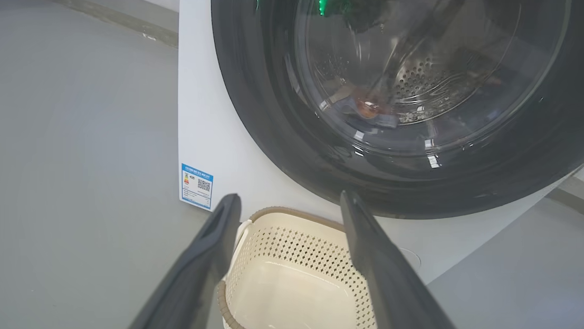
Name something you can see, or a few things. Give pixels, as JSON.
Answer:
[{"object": "perforated steel drum", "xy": [424, 80]}, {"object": "clothes", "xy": [370, 112]}]

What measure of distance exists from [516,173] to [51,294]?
0.683 meters

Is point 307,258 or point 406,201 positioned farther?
point 307,258

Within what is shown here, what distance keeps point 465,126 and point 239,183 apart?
37.9cm

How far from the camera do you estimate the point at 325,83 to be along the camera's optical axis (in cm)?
35.7

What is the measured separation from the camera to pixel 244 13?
0.283 meters

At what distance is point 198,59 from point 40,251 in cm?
41.7

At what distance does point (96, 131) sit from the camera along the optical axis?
0.655 metres

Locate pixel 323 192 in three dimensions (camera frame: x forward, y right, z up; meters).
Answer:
(0.404, 0.050, -0.044)

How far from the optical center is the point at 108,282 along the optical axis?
1.385 feet

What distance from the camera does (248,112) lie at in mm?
354

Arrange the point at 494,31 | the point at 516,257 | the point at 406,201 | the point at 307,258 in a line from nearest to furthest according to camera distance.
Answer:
the point at 494,31 → the point at 406,201 → the point at 307,258 → the point at 516,257

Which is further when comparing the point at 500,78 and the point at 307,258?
the point at 307,258

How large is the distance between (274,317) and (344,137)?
1.134ft

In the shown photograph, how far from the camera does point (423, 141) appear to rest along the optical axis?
0.367 meters

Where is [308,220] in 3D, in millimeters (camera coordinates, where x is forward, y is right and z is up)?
(482, 32, -105)

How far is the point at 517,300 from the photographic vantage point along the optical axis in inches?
24.20

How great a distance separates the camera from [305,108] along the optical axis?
0.360 meters
